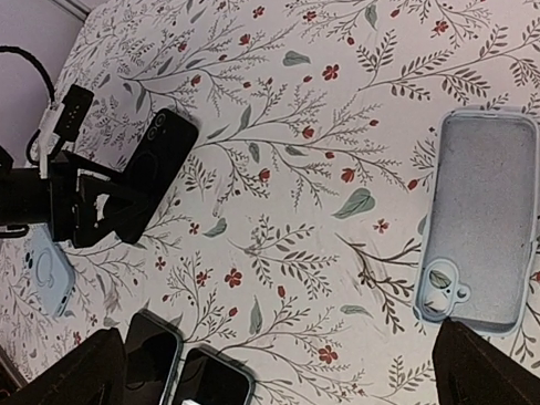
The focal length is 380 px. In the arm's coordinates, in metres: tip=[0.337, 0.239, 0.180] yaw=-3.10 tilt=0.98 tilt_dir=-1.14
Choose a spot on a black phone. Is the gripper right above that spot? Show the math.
Black phone: at (169, 138)
Where the gripper would land: (405, 328)
Error right in the image ~ -0.218 m
Error up in the image ~ 0.198 m
Image right, in the arm's axes = (cos(yaw), sin(yaw)) = (cos(-3.10), sin(-3.10)) = (-0.999, -0.042)
Image up, in the arm's axes = (-sin(yaw), cos(yaw)) = (0.042, -0.999)
Move = error right * image right + error up * image up = -0.218 * (-0.999, -0.042) + 0.198 * (0.042, -0.999) = (0.226, -0.189) m
Goal = tip + move = (0.337, 0.239) + (0.226, -0.189) = (0.563, 0.050) m
Distance to move = sqrt(0.226**2 + (-0.189)**2) = 0.295 m
Lined up (within 0.02 m)? 0.295 >= 0.02, so no
